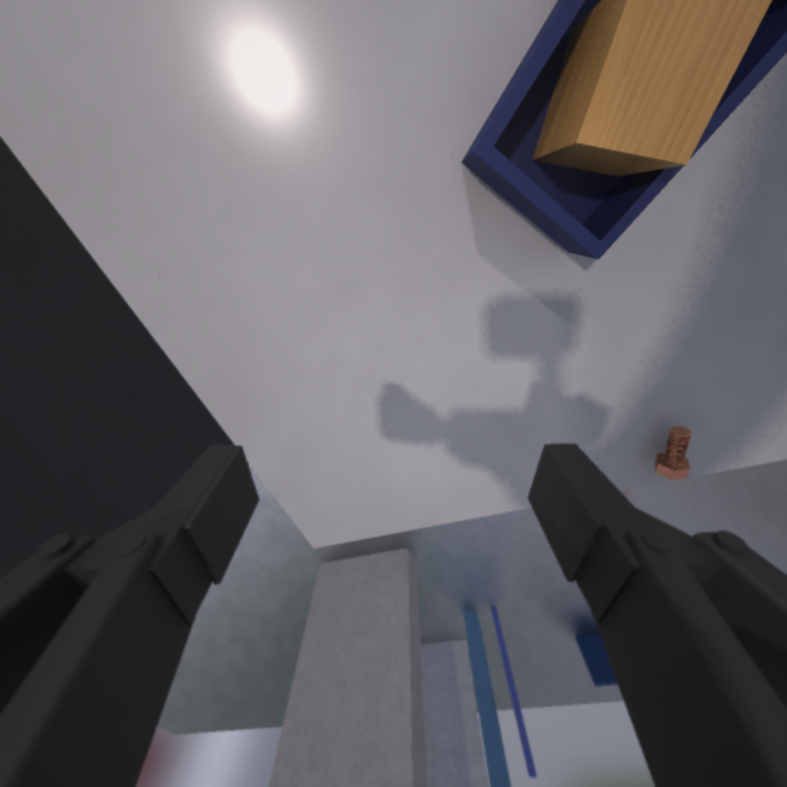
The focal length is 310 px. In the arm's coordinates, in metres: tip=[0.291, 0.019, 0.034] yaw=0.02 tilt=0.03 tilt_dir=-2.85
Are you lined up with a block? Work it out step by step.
Block: at (644, 82)
Spot straight below the gripper: (397, 336)
Gap right in the image: about 0.086 m
Gap up in the image: about 0.110 m
Image right, in the arm's axes = (cos(yaw), sin(yaw)) = (cos(0.02), sin(0.02)) = (1.000, 0.020)
Image up, in the arm's axes = (-sin(yaw), cos(yaw)) = (-0.020, 1.000)
Move = gap right * image right + gap up * image up = 0.086 * (1.000, 0.020) + 0.110 * (-0.020, 1.000) = (0.084, 0.112) m
Goal = tip + move = (0.291, 0.019) + (0.084, 0.112) = (0.375, 0.131) m
Distance to move = sqrt(0.084^2 + 0.112^2) = 0.140 m
Lined up (within 0.02 m)? 0.140 >= 0.02, so no
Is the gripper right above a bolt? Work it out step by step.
Bolt: at (673, 456)
Spot straight below the gripper: (397, 336)
Gap right in the image: about 0.213 m
Gap up in the image: about -0.091 m
Image right, in the arm's axes = (cos(yaw), sin(yaw)) = (cos(0.02), sin(0.02)) = (1.000, 0.020)
Image up, in the arm's axes = (-sin(yaw), cos(yaw)) = (-0.020, 1.000)
Move = gap right * image right + gap up * image up = 0.213 * (1.000, 0.020) + (-0.091) * (-0.020, 1.000) = (0.215, -0.087) m
Goal = tip + move = (0.291, 0.019) + (0.215, -0.087) = (0.506, -0.068) m
Distance to move = sqrt(0.215^2 + (-0.087)^2) = 0.232 m
Lined up (within 0.02 m)? 0.232 >= 0.02, so no
